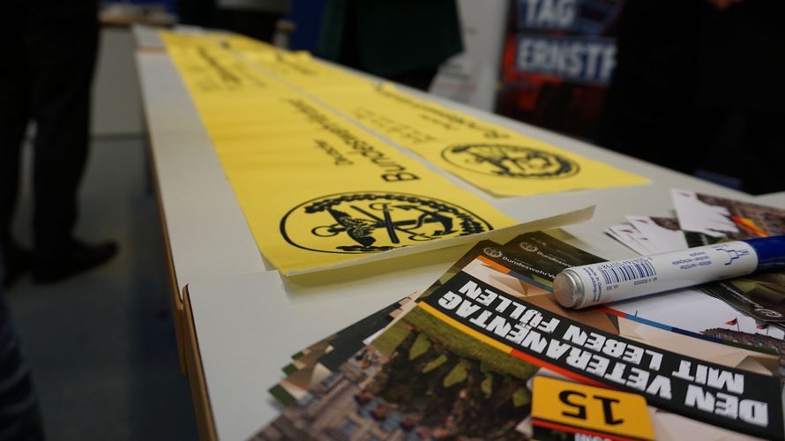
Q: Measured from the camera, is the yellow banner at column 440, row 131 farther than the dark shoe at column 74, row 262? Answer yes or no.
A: no
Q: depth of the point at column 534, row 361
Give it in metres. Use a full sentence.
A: The distance from the camera to the point at column 534, row 361 is 0.549 metres.
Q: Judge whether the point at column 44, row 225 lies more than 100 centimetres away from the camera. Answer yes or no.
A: yes
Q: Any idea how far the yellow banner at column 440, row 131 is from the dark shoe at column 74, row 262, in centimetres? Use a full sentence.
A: The yellow banner at column 440, row 131 and the dark shoe at column 74, row 262 sit about 121.1 centimetres from each other.
